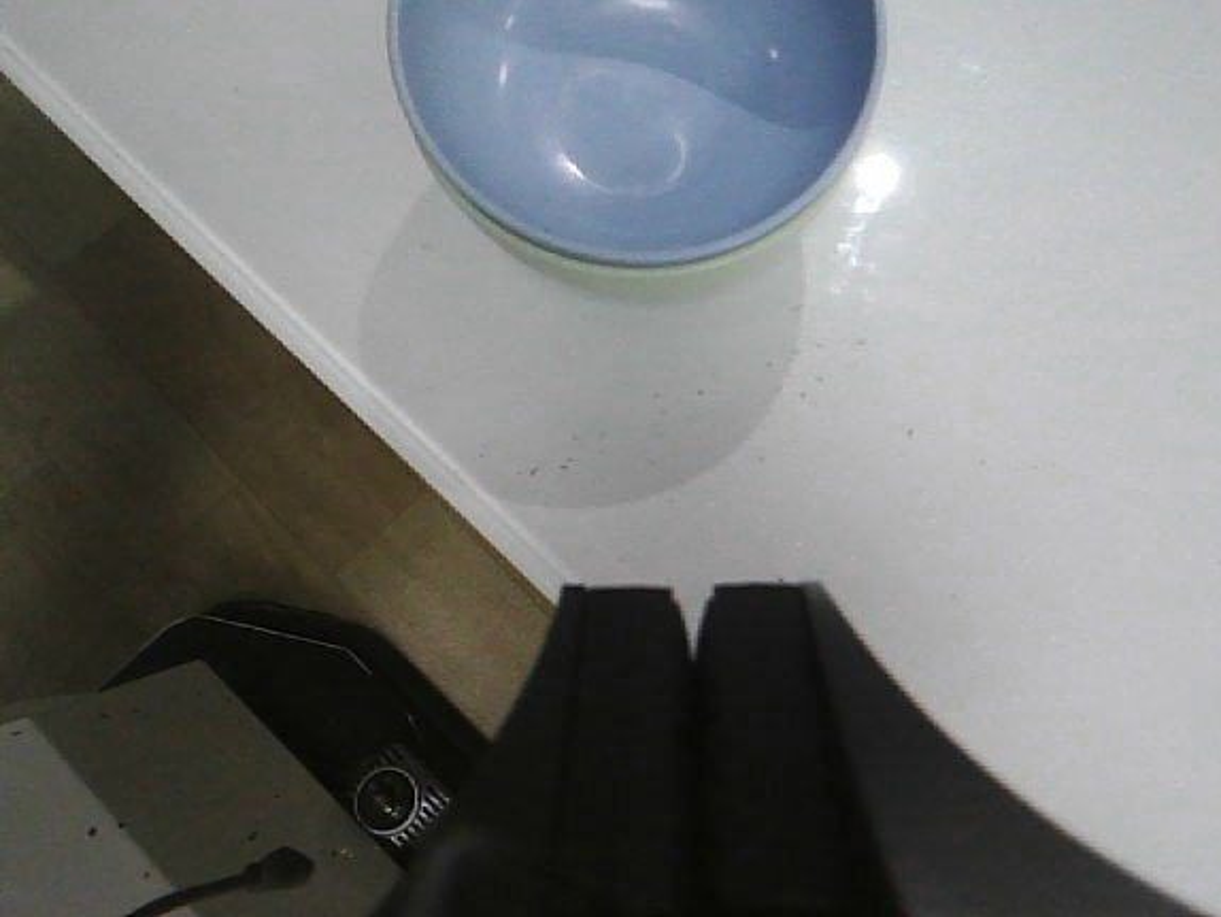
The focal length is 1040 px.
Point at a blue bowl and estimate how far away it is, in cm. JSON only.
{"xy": [634, 75], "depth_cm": 34.1}
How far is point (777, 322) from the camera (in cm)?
33.6
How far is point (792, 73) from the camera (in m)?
0.326
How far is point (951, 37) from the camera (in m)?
0.377
